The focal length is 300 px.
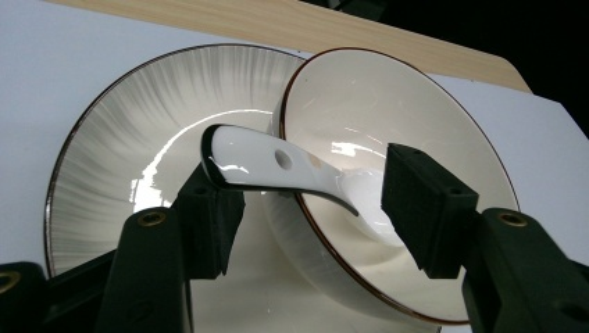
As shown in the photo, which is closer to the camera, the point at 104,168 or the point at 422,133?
the point at 104,168

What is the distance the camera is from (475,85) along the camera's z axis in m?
0.316

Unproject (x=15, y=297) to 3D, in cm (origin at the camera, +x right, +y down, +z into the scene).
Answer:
(-4.6, 2.2, 5.0)

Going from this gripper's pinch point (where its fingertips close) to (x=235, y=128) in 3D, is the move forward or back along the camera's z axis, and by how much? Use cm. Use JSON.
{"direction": "back", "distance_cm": 3.9}

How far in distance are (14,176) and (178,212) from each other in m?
0.110

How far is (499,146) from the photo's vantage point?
28.4 centimetres

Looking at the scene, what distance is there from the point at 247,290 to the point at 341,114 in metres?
0.094

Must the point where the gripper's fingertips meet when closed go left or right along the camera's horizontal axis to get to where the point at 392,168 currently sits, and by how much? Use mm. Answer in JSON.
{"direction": "right", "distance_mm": 20}

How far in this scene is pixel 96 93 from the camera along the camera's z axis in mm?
157

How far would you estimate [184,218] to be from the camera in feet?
0.220

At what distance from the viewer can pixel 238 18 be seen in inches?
10.15

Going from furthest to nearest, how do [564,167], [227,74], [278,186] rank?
[564,167] > [227,74] > [278,186]

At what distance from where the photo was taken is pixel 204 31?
9.33 inches

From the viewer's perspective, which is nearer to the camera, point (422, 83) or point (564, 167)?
point (422, 83)

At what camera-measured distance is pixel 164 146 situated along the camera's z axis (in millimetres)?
148

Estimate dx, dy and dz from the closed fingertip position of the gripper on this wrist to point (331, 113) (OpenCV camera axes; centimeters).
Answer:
(0.9, -3.4, 3.5)

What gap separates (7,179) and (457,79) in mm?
350

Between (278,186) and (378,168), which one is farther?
(378,168)

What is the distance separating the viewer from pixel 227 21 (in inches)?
9.91

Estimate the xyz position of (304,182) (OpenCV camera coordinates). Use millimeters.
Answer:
(3, 4, 83)

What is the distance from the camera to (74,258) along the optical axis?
10.0 centimetres

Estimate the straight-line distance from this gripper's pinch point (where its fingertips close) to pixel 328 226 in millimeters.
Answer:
57

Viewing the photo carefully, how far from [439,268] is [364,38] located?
0.299m

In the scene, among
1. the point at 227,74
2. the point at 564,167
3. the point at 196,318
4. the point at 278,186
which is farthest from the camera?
the point at 564,167

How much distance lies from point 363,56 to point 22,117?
159 millimetres

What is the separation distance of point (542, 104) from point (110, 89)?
0.457 metres

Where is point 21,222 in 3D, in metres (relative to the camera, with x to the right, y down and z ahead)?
(-0.109, 0.022, 0.120)
